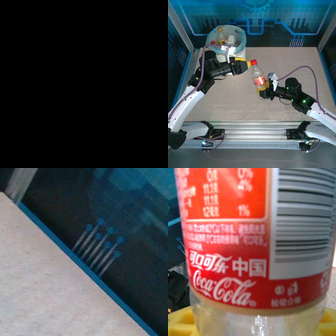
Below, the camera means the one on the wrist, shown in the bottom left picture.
Estimate how far from the lens pixel (89,284) is.
~32.1 inches
Compute the depth of pixel (77,226) in camera coordinates.
~34.4 inches
Say the depth of pixel (128,302).
~33.4 inches
depth of pixel (12,187)
~36.2 inches
From where the camera sits, does pixel (11,317) lie nearer than pixel (87,191)?
yes
I want to know how far pixel (66,255) is from the camera.
~33.8 inches
Straight-line distance, pixel (11,317) to pixel (89,284)?
~10.4 inches
Could you work out the distance between pixel (12,187) and pixel (128,302)?
~18.9 inches
